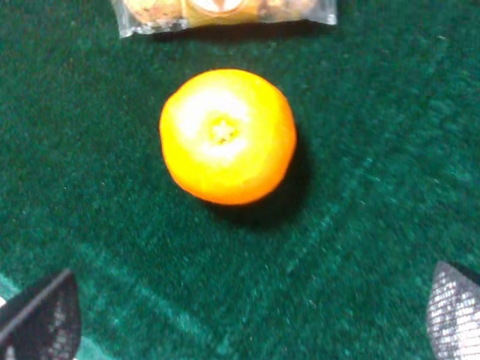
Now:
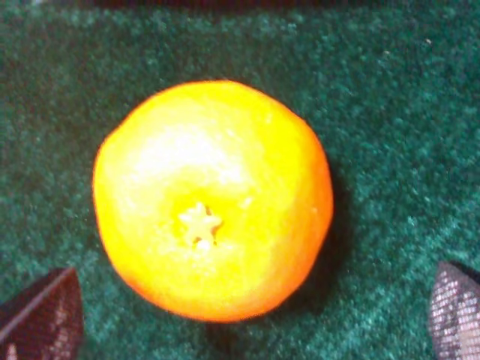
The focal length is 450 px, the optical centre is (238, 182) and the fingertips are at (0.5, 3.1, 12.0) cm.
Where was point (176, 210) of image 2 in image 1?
[211, 125]
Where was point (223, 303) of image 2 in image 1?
[236, 178]
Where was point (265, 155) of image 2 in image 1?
[257, 96]
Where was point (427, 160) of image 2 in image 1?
[351, 122]
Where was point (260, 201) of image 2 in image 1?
[256, 118]
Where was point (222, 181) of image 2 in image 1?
[235, 108]
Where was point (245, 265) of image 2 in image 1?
[248, 152]
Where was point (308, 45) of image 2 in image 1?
[279, 60]
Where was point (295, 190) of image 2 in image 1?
[273, 114]
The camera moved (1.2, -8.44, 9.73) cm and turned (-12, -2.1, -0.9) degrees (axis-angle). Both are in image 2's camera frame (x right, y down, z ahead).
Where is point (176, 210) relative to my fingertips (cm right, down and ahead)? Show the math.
Same point in image 1: (211, 125)
Lens distortion: small
With the camera's turn undone = (211, 125) rotated by (12, 2.1, 0.9) degrees = (228, 25)
Shift in y = 25 - 210 = -185 px
Pixels from centre = 25 - 182 = -157 px
Depth = (focal length * move down - pixels from centre * move ahead) / shift = (450 * (-8.44) - (-157) * 9.73) / (-185) = (-3798 - (-1527.61)) / (-185) = -2270.39 / (-185) = 12.3 cm
Right of the camera = (x - centre x) * depth / focal length = (176 - 238) * 12.3 / 450 = -1.7 cm
Down from the camera = (y - centre y) * depth / focal length = (210 - 182) * 12.3 / 450 = 0.8 cm
Offset = (right, down, depth) - fingertips = (-1.7, 0.8, 12.3) - (0.5, 3.1, 12.0) = (-2.2, -2.3, 0.3) cm
Between the fingers? no
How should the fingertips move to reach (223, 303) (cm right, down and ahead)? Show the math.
Same point in image 1: (236, 178)
Lens distortion: small
With the camera's turn undone = (236, 178) rotated by (12, 2.1, 0.9) degrees = (254, 82)
Shift in y = 82 - 303 = -221 px
Pixels from centre = 82 - 182 = -100 px
Depth = (focal length * move down - pixels from centre * move ahead) / shift = (450 * (-8.44) - (-100) * 9.73) / (-221) = (-3798 - (-973)) / (-221) = -2825 / (-221) = 12.8 cm
Right of the camera = (x - centre x) * depth / focal length = (223 - 238) * 12.8 / 450 = -0.4 cm
Down from the camera = (y - centre y) * depth / focal length = (303 - 182) * 12.8 / 450 = 3.4 cm
Offset = (right, down, depth) - fingertips = (-0.4, 3.4, 12.8) - (0.5, 3.1, 12.0) = (-0.9, 0.3, 0.8) cm
Between the fingers? maybe
